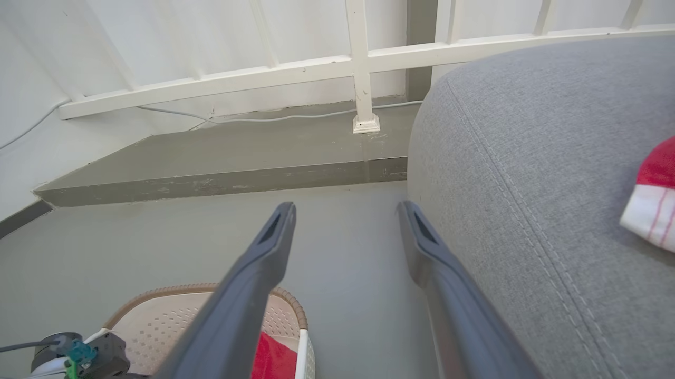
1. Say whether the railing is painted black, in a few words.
No, it's white.
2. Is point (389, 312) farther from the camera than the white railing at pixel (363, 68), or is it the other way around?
white railing at pixel (363, 68)
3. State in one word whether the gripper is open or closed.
open
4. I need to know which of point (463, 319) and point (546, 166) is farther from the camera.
point (546, 166)
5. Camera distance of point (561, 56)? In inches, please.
9.5
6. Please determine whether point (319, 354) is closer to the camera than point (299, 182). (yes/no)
Yes
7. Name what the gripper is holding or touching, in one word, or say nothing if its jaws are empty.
nothing
